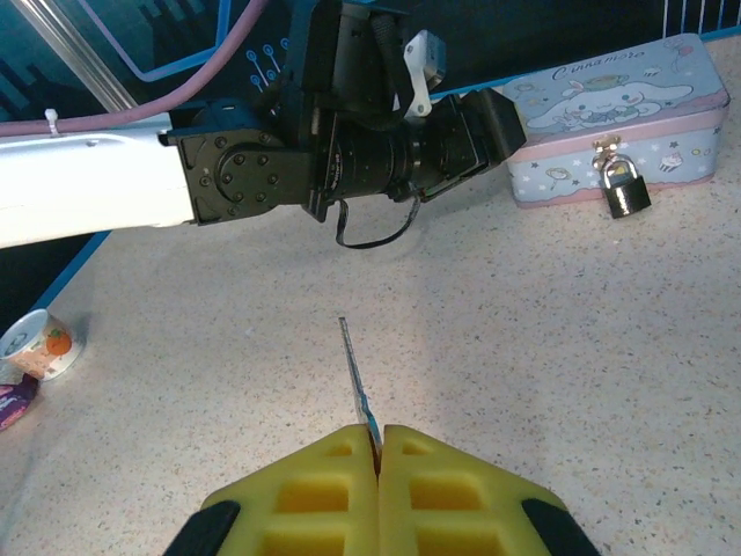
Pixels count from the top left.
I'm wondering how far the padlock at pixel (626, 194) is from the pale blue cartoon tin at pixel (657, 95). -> Estimated: 82 millimetres.
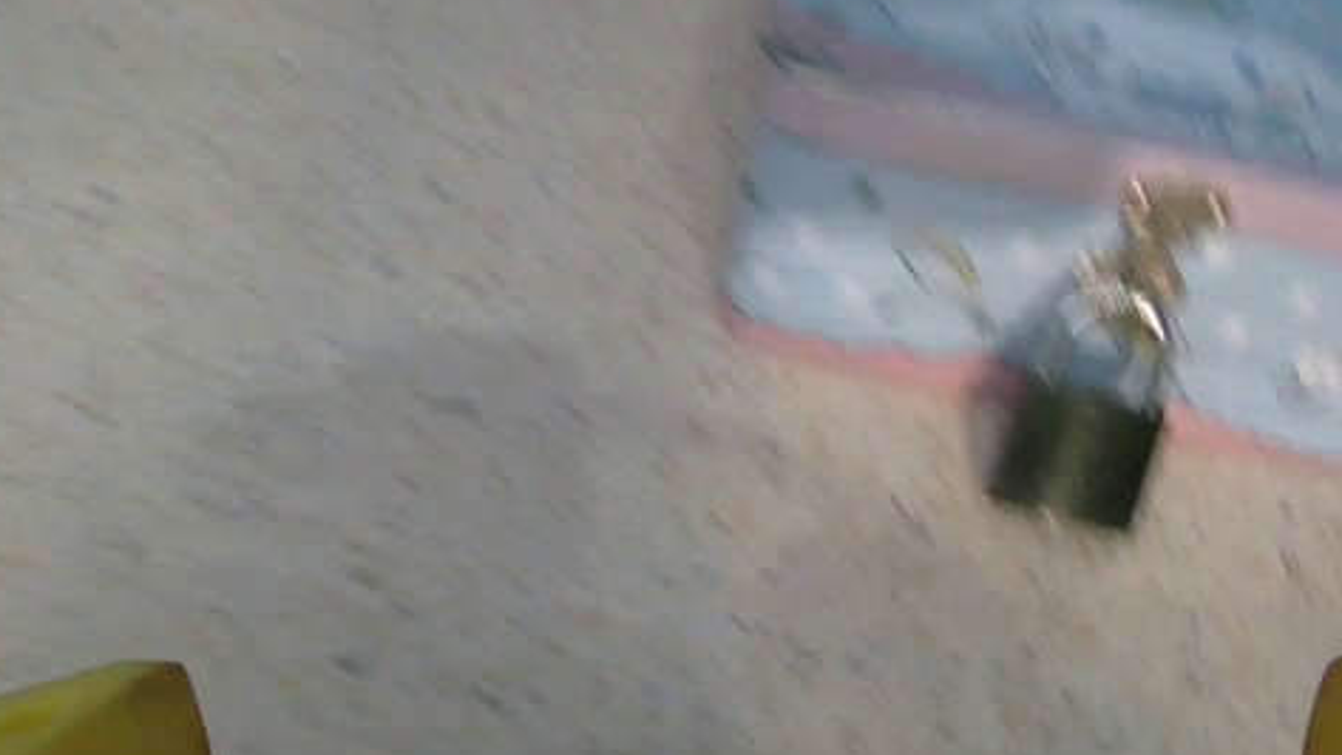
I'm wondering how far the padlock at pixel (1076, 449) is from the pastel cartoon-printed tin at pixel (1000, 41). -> Estimated: 87 millimetres.
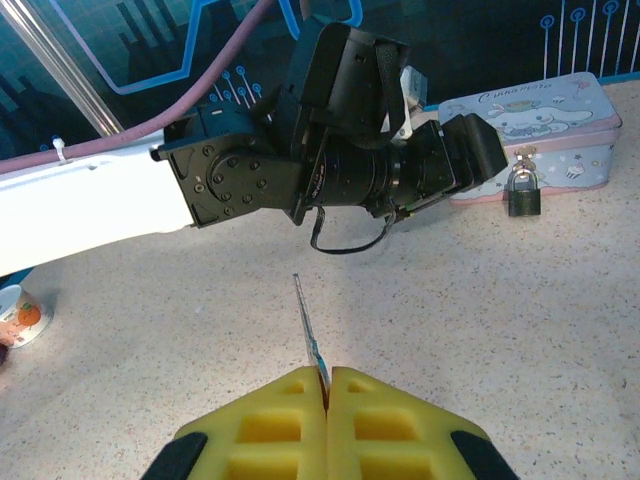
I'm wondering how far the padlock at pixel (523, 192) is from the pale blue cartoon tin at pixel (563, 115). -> Estimated: 92 millimetres.
